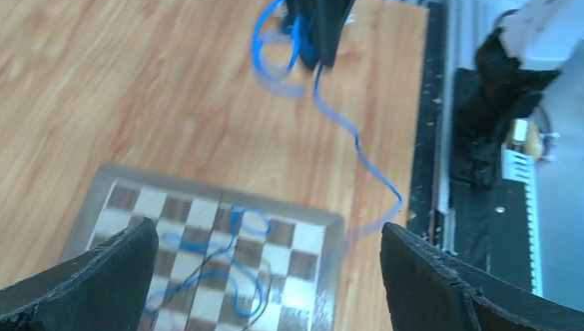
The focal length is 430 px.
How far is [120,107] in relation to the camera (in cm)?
55.4

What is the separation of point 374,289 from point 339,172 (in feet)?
0.50

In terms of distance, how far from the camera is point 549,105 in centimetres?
67.2

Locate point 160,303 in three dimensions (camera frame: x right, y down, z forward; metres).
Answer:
(-0.131, 0.136, 0.416)

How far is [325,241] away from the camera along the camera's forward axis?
47.9cm

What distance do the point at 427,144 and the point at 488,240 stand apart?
15.1cm

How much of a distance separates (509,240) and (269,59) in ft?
1.32

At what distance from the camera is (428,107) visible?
0.64 m

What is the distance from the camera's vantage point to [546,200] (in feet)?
1.90

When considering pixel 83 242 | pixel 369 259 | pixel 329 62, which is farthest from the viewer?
pixel 369 259

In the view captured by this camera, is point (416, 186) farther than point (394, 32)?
No

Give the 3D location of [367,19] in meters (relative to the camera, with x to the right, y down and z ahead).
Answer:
(0.122, -0.236, 0.714)

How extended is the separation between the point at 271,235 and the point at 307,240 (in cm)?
4.1

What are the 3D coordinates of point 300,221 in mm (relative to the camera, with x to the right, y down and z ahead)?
(10, 63, 486)

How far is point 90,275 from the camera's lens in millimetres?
92

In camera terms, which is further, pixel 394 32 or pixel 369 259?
pixel 394 32

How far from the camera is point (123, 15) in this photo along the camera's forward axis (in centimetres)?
63.6

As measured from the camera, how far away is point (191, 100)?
57.7 cm

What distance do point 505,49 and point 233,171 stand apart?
34.5cm

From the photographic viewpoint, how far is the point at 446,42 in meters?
0.72

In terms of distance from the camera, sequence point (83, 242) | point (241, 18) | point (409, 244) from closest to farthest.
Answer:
point (409, 244) < point (83, 242) < point (241, 18)

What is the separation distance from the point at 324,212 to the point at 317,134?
0.418ft

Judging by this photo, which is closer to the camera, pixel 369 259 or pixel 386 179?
pixel 369 259
